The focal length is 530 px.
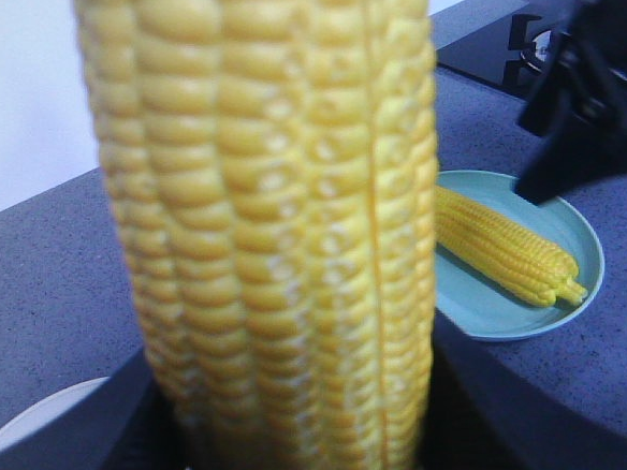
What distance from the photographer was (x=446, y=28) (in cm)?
82.4

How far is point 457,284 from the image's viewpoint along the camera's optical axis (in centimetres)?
45.3

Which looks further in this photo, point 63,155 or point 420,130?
point 63,155

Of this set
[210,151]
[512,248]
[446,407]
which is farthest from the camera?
[512,248]

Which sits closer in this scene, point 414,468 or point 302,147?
point 302,147

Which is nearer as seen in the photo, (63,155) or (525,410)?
(525,410)

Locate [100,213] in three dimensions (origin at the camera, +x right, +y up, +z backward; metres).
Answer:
(-0.233, 0.024, -0.575)

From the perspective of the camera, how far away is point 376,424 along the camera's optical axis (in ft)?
0.290

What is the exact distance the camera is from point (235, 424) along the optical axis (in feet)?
0.288

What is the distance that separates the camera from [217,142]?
0.066 m

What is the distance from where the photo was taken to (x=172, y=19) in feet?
0.196

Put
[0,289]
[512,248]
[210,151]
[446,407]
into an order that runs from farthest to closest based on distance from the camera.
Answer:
[0,289] > [512,248] > [446,407] > [210,151]

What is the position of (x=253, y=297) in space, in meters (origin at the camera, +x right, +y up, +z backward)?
(-0.008, -0.009, -0.075)

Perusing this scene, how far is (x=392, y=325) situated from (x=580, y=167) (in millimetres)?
266

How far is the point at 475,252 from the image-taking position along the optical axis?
0.443 metres

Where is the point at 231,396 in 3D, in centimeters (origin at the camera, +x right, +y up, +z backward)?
(-1.3, -2.5, -8.5)

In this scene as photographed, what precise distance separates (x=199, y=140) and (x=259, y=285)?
0.022m

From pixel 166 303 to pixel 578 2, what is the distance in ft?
1.104

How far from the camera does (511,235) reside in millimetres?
433

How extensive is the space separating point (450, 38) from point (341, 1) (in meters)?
0.813

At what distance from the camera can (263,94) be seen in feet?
0.208

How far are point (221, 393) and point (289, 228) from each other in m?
0.032

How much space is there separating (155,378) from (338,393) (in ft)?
0.102
